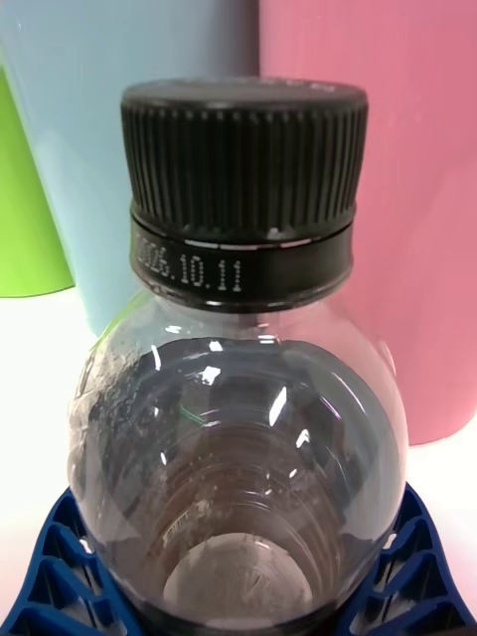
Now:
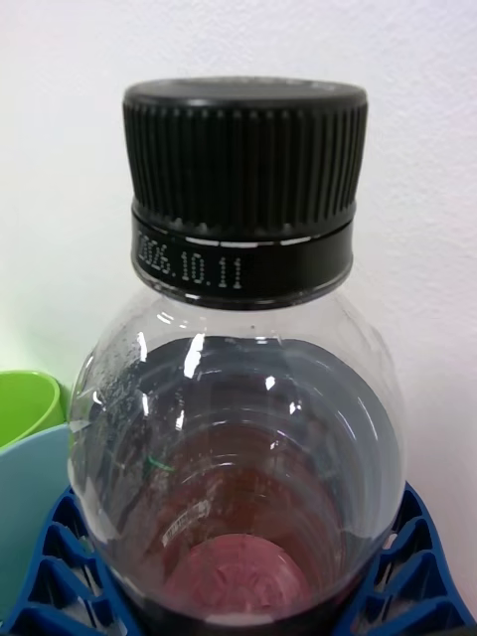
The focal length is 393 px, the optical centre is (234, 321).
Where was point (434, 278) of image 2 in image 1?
out of view
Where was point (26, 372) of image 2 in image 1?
out of view
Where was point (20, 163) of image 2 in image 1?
out of view
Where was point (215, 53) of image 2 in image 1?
out of view
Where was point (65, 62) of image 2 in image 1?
out of view
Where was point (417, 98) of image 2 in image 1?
out of view
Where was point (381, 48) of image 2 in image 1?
out of view
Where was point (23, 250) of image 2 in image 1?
out of view
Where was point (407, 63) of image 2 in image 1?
out of view
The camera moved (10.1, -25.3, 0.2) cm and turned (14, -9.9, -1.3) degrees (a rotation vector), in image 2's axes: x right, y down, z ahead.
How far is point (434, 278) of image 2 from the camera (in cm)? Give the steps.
In image 1: out of view, so can't triangulate
Estimated depth ≈ 16.3 cm
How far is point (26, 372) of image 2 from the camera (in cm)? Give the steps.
In image 1: out of view, so can't triangulate
Estimated depth ≈ 41.7 cm
